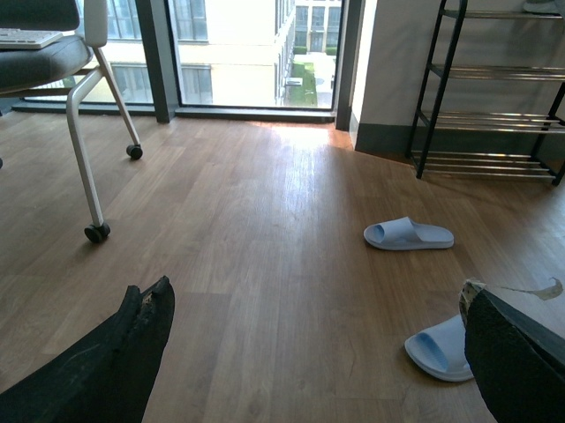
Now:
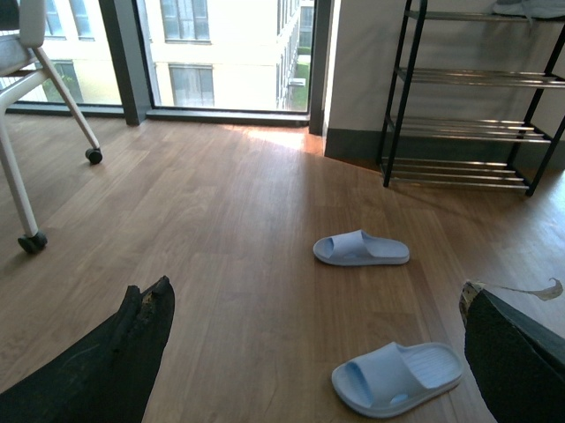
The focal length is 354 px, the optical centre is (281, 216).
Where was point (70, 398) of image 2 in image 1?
on the gripper
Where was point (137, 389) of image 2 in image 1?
on the gripper
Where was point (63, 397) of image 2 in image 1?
on the gripper
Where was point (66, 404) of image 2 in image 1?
on the gripper
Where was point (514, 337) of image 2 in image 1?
on the gripper
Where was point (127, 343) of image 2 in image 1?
on the gripper
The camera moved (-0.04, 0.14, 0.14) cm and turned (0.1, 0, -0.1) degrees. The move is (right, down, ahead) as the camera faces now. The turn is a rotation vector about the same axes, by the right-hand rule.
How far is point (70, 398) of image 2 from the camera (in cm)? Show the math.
Same point in image 1: it moves with the camera, so can't triangulate
Depth by eye ≈ 5.8 cm
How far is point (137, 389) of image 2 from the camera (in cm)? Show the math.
Same point in image 1: it moves with the camera, so can't triangulate
Depth by eye ≈ 8.0 cm
